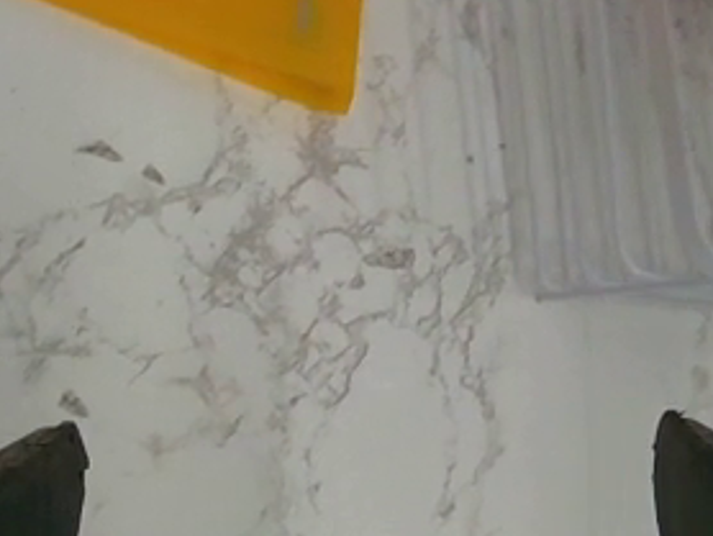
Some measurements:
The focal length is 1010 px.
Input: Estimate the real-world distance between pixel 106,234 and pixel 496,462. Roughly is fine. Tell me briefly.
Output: The distance is about 187 millimetres.
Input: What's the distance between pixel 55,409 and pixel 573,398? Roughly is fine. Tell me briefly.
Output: It's about 237 millimetres.
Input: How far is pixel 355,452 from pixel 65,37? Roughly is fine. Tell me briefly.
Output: About 187 millimetres.
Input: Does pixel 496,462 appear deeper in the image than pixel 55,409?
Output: yes
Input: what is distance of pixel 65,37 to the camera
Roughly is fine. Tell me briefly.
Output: 367 millimetres, roughly.
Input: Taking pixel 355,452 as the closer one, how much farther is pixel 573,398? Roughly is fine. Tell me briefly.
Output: Roughly 72 millimetres farther from the camera.
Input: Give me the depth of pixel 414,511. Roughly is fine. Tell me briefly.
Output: 393 millimetres.
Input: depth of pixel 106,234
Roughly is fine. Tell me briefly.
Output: Maybe 354 millimetres.
